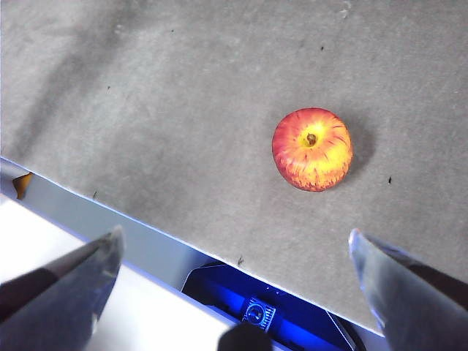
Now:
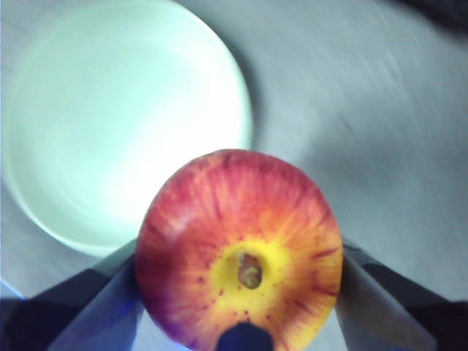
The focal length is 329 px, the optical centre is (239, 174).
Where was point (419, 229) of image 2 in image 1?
[386, 95]
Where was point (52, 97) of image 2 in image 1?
[131, 93]
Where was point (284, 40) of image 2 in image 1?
[268, 13]
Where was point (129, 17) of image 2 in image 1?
[171, 34]
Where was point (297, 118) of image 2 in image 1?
[285, 55]
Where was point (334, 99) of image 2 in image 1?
[308, 35]
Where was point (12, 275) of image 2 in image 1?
[119, 206]
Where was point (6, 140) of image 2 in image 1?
[107, 126]
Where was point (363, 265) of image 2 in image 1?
on the gripper
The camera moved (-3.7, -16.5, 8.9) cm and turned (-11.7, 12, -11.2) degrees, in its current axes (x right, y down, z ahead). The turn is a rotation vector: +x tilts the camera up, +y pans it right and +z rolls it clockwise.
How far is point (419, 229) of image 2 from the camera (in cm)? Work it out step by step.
In image 1: (386, 95)
Lens distortion: small
Without the rotation = (386, 95) rotated by (11.7, -12, 11.2) degrees = (334, 53)
Disparity in y = 53 - 229 = -176 px
Pixels from centre = 53 - 174 = -121 px
Depth = (focal length × move down - pixels from centre × move ahead) / disparity = (329 × (-16.5) - (-121) × 8.9) / (-176) = (-5428.5 - (-1076.9)) / (-176) = -4351.6 / (-176) = 24.7 cm
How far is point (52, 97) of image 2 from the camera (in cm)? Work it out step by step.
In image 1: (131, 93)
Lens distortion: small
Without the rotation = (131, 93) rotated by (11.7, -12, 11.2) degrees = (63, -27)
Disparity in y = -27 - 97 = -124 px
Pixels from centre = -27 - 174 = -201 px
Depth = (focal length × move down - pixels from centre × move ahead) / disparity = (329 × (-16.5) - (-201) × 8.9) / (-124) = (-5428.5 - (-1788.9)) / (-124) = -3639.6 / (-124) = 29.4 cm
